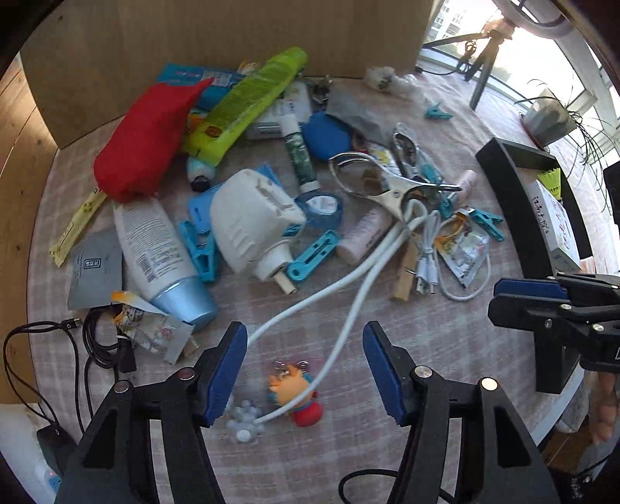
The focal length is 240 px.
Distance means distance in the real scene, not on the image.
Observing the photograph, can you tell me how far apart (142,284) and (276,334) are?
4.26 inches

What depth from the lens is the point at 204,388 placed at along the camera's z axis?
68 millimetres

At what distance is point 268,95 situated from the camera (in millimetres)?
183

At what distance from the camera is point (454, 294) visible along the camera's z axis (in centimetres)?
19.8

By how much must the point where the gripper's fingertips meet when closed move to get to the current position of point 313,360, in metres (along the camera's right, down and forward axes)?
(0.006, 0.040, 0.042)

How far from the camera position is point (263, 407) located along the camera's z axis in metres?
0.159

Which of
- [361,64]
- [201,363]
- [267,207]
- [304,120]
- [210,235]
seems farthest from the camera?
[361,64]

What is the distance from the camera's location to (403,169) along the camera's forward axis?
0.656ft

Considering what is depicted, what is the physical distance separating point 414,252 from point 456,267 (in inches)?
2.08

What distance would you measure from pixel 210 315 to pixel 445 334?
20.2cm

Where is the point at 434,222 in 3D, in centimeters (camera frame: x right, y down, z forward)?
(11.9, -3.7, 19.6)

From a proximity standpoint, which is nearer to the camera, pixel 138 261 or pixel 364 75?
pixel 138 261

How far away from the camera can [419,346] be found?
183 mm

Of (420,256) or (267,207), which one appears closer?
(267,207)

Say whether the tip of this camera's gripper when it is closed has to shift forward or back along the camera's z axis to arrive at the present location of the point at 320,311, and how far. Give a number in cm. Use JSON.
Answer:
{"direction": "forward", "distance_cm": 5.2}

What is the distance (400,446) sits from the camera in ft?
0.517

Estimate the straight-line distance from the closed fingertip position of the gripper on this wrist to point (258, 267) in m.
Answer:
0.047

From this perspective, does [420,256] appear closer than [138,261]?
No

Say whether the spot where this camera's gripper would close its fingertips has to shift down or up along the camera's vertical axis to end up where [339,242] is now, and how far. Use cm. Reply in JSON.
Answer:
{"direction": "up", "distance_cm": 5.0}

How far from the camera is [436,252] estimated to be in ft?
0.657

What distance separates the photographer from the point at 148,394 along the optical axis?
6.3 cm

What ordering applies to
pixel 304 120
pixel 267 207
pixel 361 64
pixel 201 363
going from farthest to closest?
1. pixel 361 64
2. pixel 304 120
3. pixel 267 207
4. pixel 201 363

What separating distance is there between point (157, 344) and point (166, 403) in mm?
117

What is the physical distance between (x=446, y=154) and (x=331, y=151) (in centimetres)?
16.6

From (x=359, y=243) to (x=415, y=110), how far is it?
242 millimetres

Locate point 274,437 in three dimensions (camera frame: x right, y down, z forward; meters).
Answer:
(-0.026, 0.140, 0.153)

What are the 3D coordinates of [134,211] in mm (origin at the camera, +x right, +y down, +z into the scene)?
(-142, -43, 157)
